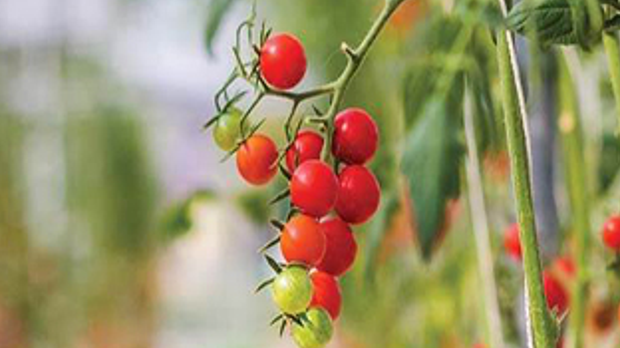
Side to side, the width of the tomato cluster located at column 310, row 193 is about 6.7 cm.
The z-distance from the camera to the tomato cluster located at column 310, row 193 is 86.5 cm.
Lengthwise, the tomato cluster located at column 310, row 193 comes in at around 15.9 cm.
